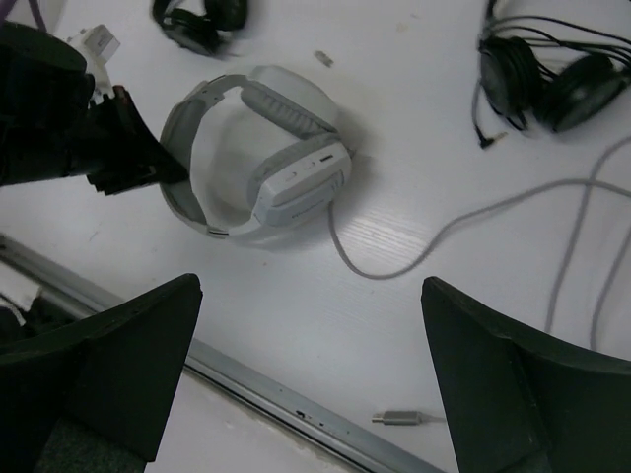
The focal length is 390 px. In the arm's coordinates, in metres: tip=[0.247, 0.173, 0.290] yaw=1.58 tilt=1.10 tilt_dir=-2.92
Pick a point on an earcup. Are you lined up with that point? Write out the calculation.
Earcup: pixel (299, 150)
Going straight down, the gripper lands at: (421, 297)
Error right in the image ≈ -0.094 m
Error up in the image ≈ 0.137 m
Image right, in the arm's axes = (cos(yaw), sin(yaw)) = (cos(1.58), sin(1.58)) = (-0.009, 1.000)
Image up, in the arm's axes = (-sin(yaw), cos(yaw)) = (-1.000, -0.009)
Move = error right * image right + error up * image up = -0.094 * (-0.009, 1.000) + 0.137 * (-1.000, -0.009) = (-0.136, -0.095) m
Target = tip + move = (0.247, 0.173) + (-0.136, -0.095) = (0.111, 0.078) m
Distance to move = sqrt((-0.136)^2 + (-0.095)^2) = 0.166 m
Lined up (within 0.02 m)? 0.166 >= 0.02, so no
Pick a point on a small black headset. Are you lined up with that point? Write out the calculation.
Small black headset: pixel (518, 84)
Going straight down, the gripper lands at: (421, 297)
Error right in the image ≈ 0.102 m
Error up in the image ≈ 0.183 m
Image right, in the arm's axes = (cos(yaw), sin(yaw)) = (cos(1.58), sin(1.58)) = (-0.009, 1.000)
Image up, in the arm's axes = (-sin(yaw), cos(yaw)) = (-1.000, -0.009)
Move = error right * image right + error up * image up = 0.102 * (-0.009, 1.000) + 0.183 * (-1.000, -0.009) = (-0.184, 0.100) m
Target = tip + move = (0.247, 0.173) + (-0.184, 0.100) = (0.063, 0.273) m
Distance to move = sqrt((-0.184)^2 + 0.100^2) = 0.209 m
Lined up (within 0.02 m)? 0.209 >= 0.02, so no
